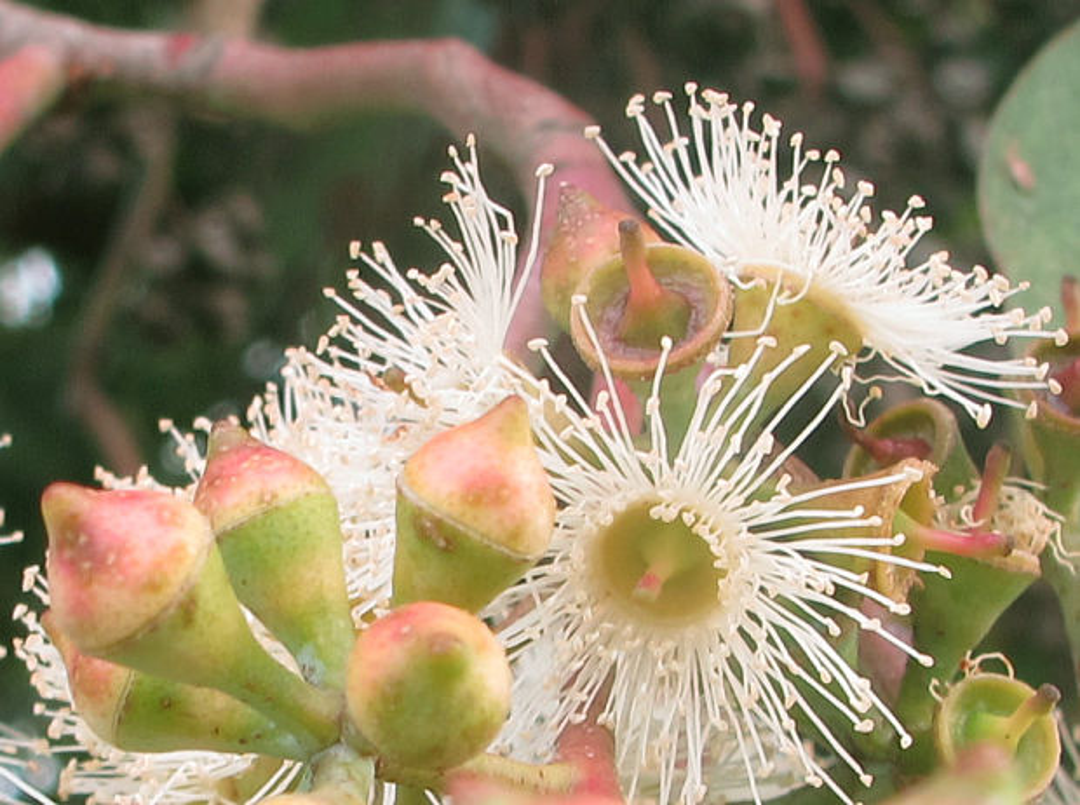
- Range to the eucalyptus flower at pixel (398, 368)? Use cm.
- 14.3 cm.
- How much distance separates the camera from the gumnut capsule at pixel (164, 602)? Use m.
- 0.106 m.
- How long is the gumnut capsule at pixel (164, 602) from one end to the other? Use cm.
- 1.6 cm.
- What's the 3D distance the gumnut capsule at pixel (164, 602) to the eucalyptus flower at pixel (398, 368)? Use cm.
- 3.9 cm.
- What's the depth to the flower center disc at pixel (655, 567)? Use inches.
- 5.1 in.
